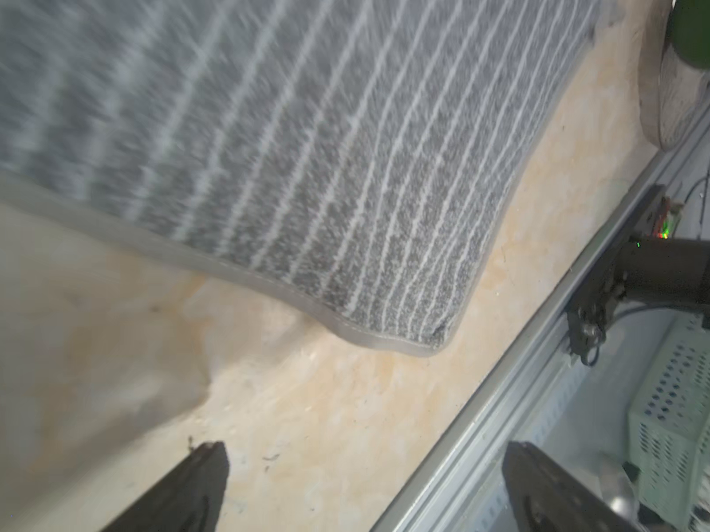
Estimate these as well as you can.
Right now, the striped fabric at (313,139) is 91 millimetres from the gripper tips.
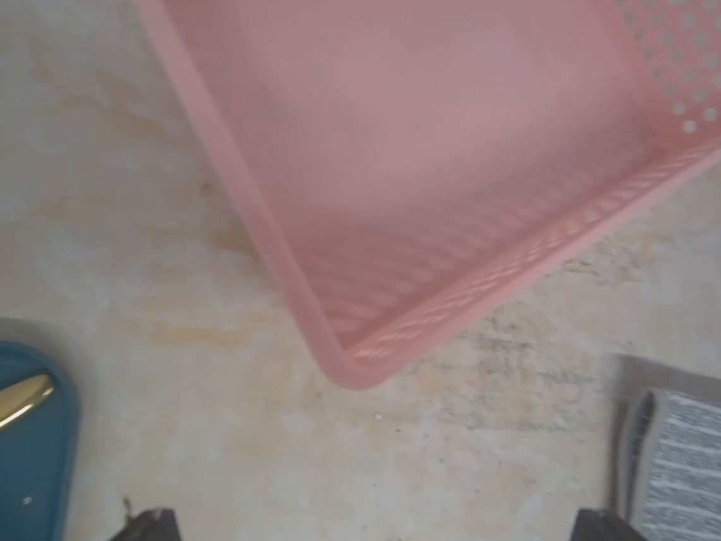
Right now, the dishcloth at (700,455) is 298 millimetres from the gripper tips.
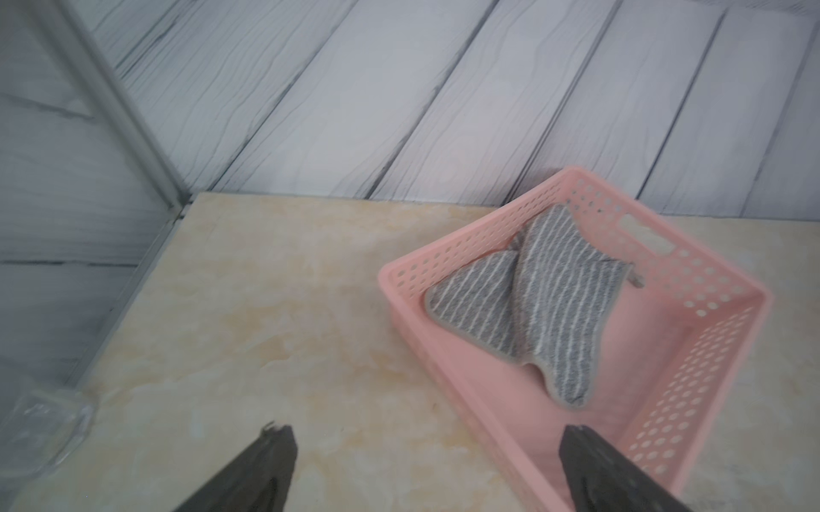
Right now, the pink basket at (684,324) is 418 millimetres from the gripper tips.
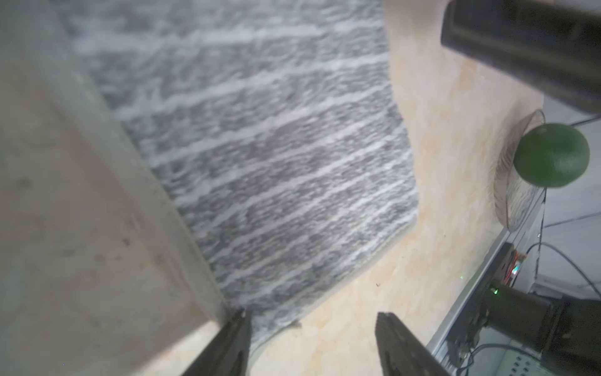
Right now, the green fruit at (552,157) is 333 millimetres from the gripper tips.
